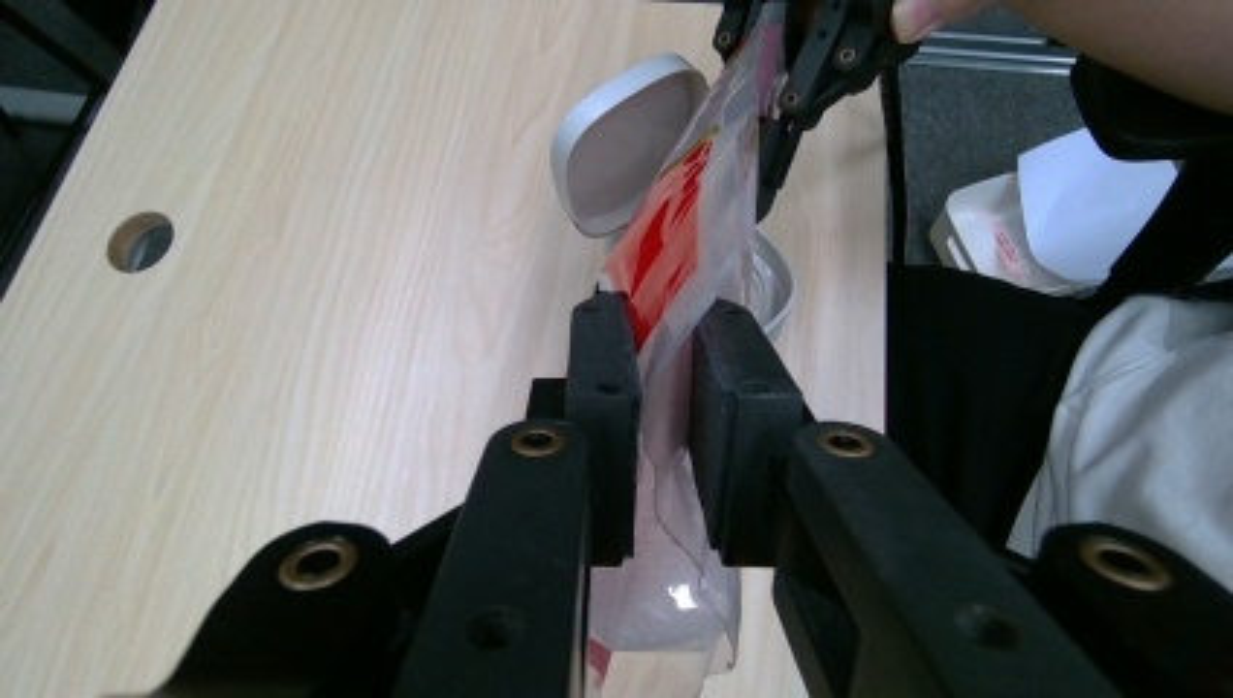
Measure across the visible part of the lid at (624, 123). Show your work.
Actual span ≈ 7.4 cm
Edges: (569, 214), (668, 52)
Span in the image = √((668 - 569)² + (214 - 52)²) = 190 px
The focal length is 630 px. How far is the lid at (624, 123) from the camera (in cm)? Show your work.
Depth = focal length × actual span / span in the image = 630 × 7.4 / 190 = 24.5 cm
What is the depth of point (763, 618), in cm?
33.3
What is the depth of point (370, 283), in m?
0.421
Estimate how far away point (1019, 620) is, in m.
0.051
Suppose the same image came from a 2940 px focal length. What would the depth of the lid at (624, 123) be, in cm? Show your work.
Depth = focal length × actual span / span in the image = 2940 × 7.4 / 190 = 114.5 cm
